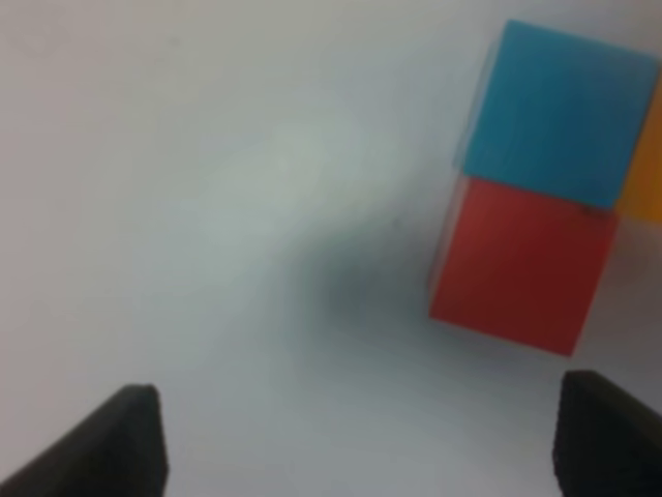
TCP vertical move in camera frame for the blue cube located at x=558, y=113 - Up.
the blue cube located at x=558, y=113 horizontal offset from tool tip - 55mm right.
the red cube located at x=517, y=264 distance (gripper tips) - 72mm.
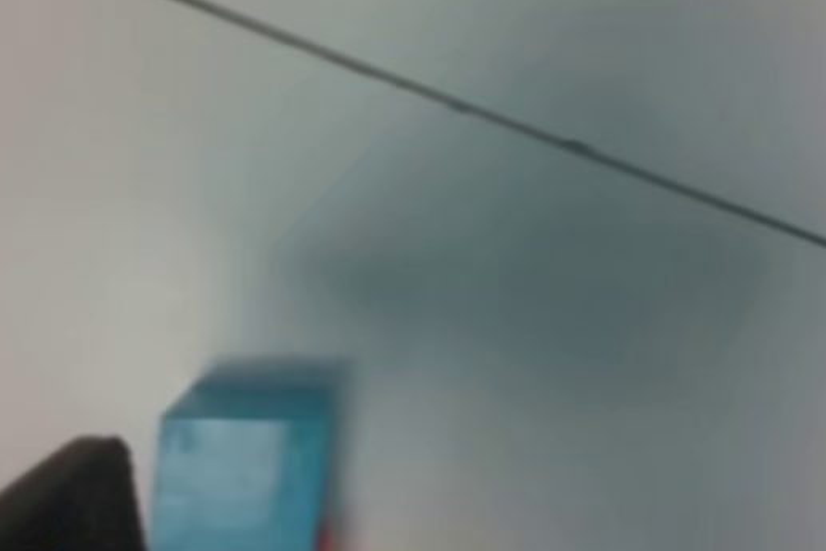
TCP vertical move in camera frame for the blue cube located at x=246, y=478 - Down.
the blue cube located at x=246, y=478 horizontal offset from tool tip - 58mm left.
